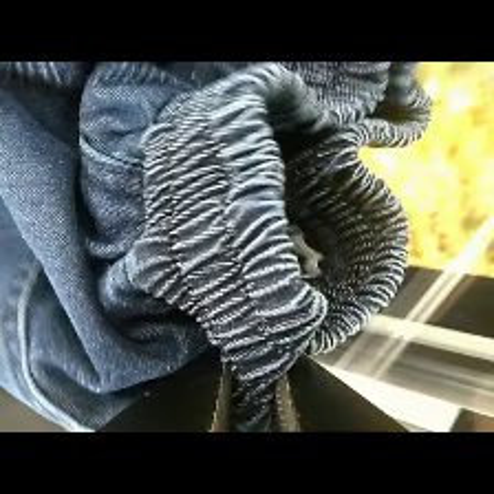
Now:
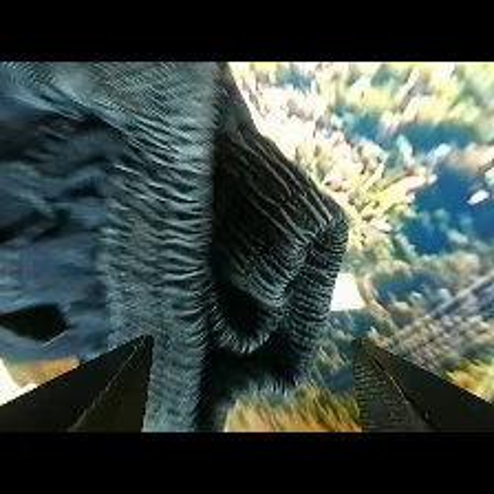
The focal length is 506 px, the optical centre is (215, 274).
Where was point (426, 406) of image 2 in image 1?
on the gripper
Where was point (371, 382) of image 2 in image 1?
on the gripper
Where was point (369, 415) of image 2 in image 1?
on the gripper
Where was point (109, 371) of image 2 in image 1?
on the gripper
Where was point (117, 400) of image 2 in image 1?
on the gripper
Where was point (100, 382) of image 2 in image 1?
on the gripper
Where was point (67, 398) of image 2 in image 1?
on the gripper
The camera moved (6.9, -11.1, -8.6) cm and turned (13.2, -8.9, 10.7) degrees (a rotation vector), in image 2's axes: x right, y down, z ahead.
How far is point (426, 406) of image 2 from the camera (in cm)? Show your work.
Same point in image 1: it moves with the camera, so can't triangulate
Depth by eye ≈ 11.5 cm
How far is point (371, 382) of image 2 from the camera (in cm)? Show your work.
Same point in image 1: it moves with the camera, so can't triangulate
Depth by eye ≈ 14.8 cm
